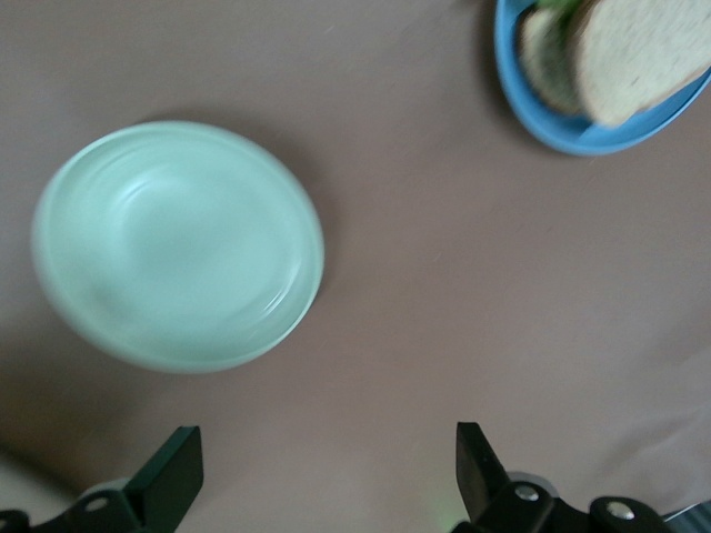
How far do I need to slide sideways to line up with the bread slice seen at (636,50)? Reply in plain English. -> I'd say 0.202m to the right.
Do we move right or left to line up with the mint-green plate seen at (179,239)? Reply in plain English. -> Should be left.
would 0.2m of forward travel leave the gripper short of the bread slice seen at (636,50)
(Y/N) -> N
